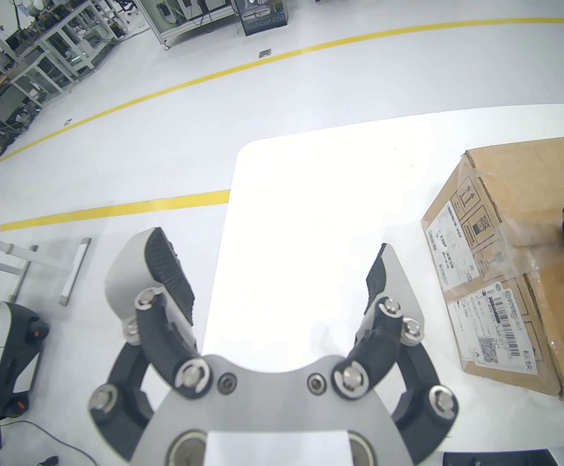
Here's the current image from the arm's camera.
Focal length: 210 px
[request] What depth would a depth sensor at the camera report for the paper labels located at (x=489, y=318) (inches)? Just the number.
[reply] 8.2
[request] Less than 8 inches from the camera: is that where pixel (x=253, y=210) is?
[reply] No.
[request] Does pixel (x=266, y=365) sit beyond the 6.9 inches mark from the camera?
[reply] Yes.
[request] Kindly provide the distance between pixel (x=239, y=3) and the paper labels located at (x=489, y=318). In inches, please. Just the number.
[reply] 115.2
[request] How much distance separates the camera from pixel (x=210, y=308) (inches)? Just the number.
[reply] 15.6
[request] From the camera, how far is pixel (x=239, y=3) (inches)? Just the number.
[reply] 74.3
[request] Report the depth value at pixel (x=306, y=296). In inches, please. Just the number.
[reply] 14.2
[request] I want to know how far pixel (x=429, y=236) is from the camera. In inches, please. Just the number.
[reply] 13.1
